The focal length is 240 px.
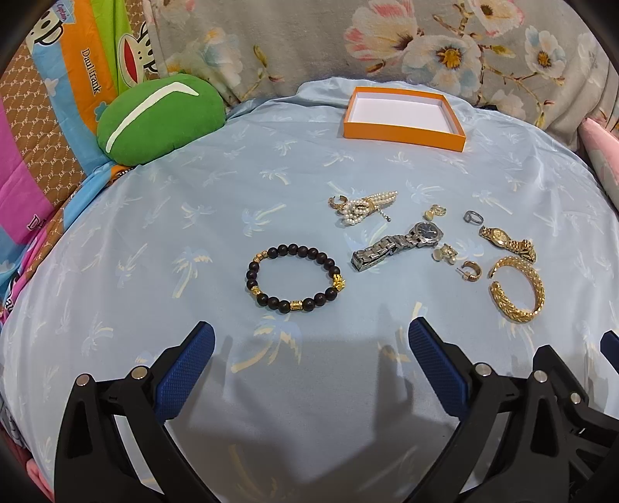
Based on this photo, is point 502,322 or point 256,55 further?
point 256,55

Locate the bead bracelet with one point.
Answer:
(296, 278)

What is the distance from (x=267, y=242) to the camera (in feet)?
0.647

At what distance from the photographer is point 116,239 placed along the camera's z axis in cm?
22.9

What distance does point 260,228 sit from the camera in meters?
0.211

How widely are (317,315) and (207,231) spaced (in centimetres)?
13.9

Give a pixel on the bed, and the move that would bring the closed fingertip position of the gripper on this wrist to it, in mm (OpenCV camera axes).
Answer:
[155,240], offset (-166, -46, 87)

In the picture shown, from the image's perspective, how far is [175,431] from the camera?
92 mm

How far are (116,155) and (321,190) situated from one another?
1.696 ft

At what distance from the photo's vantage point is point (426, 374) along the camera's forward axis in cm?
8.7

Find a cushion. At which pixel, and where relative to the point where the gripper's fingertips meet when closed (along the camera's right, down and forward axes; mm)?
(159,120), offset (-355, -343, 285)

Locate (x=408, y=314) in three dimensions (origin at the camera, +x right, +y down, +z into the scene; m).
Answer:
(0.063, 0.040, 0.138)

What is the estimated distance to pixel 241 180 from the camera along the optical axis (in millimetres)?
285

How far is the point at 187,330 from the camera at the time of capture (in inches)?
5.62

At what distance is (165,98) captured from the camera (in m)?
0.420

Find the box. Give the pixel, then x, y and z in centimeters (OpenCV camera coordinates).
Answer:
(402,134), at (14.8, -18.6, 32.4)

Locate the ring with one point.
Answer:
(474, 218)

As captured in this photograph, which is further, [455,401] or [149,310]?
[149,310]

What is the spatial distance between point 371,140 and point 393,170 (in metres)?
0.112

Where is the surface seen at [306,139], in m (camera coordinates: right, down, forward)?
(-0.006, -0.185, 0.365)

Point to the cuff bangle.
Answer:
(518,288)

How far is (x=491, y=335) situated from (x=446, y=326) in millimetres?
36

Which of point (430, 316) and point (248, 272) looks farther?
point (248, 272)
